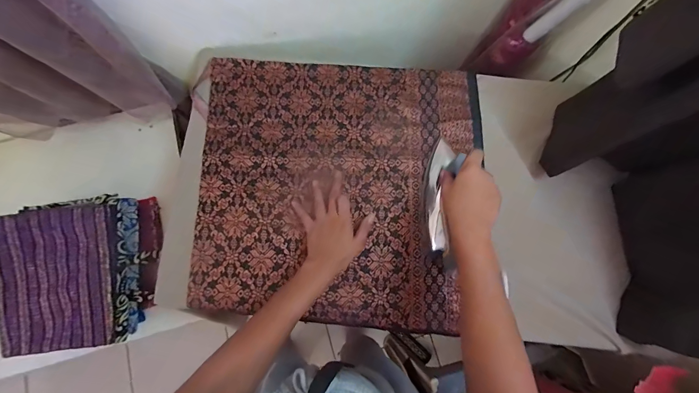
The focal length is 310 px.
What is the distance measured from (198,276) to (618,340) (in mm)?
680

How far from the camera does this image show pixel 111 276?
22.33 inches

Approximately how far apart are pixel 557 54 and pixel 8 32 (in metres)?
0.949

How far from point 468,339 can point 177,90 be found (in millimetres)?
690

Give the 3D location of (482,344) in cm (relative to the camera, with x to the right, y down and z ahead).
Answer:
(14.2, 15.9, 33.6)

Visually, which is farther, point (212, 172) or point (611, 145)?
point (212, 172)

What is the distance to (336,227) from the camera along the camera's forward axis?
0.494 meters

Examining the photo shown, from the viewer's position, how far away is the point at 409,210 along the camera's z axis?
21.52 inches

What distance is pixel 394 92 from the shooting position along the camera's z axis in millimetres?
589

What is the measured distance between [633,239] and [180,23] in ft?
2.723

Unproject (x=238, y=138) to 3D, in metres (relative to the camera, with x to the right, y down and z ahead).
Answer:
(-0.203, -0.107, 0.577)

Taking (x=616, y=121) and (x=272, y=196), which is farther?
(x=272, y=196)

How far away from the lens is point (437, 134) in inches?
22.67

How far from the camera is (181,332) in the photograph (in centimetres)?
163.7

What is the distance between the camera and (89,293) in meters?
0.551

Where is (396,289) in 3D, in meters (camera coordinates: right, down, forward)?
(0.077, 0.153, 0.518)

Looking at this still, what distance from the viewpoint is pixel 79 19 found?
1.447 ft

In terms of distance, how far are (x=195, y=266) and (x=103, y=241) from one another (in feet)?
0.633

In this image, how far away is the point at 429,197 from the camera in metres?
0.550

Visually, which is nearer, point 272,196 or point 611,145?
point 611,145

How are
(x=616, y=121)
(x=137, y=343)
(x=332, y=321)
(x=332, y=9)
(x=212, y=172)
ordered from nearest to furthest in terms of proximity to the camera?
(x=616, y=121) → (x=332, y=321) → (x=212, y=172) → (x=332, y=9) → (x=137, y=343)

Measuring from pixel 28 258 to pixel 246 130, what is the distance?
1.438ft

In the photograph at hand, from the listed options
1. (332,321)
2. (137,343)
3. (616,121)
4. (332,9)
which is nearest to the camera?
(616,121)
